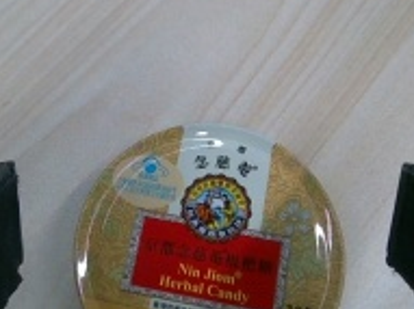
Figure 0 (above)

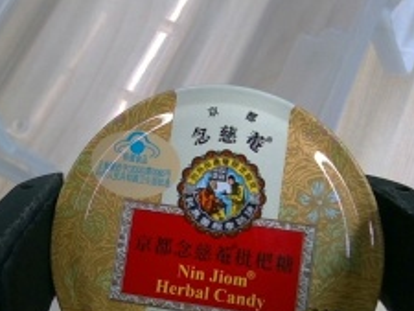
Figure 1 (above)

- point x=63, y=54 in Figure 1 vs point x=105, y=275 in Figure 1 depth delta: 18.1 cm
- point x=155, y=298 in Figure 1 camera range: 7.6 cm
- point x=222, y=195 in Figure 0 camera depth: 12.6 cm
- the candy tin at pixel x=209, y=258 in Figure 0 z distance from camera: 12.1 cm
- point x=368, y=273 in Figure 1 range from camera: 7.9 cm
